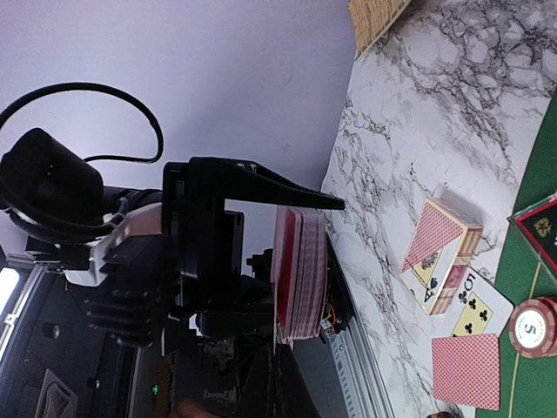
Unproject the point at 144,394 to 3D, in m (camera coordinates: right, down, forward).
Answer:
(-1.814, 2.679, 3.428)

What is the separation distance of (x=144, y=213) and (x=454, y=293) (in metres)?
0.254

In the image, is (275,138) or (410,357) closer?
(410,357)

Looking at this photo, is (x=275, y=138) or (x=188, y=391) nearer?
(x=275, y=138)

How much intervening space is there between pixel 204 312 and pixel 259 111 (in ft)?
1.494

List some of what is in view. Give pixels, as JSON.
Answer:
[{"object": "black triangular marker", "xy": [540, 231]}]

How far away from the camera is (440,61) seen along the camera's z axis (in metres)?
0.251

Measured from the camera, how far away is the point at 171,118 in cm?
54.3

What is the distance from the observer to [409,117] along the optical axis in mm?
314

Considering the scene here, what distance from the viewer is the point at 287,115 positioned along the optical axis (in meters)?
0.562

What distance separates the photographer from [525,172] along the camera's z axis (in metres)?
0.160

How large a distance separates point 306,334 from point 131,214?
0.108 m

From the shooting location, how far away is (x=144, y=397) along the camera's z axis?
3408 mm

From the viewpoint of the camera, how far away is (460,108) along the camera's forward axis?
0.751ft

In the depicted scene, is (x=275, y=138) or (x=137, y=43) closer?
(x=137, y=43)

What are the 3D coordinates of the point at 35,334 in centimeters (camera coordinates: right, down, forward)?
(-271.6, 147.4, 248.2)

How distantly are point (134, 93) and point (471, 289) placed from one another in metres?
0.590

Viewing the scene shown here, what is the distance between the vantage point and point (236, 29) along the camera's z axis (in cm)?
45.2
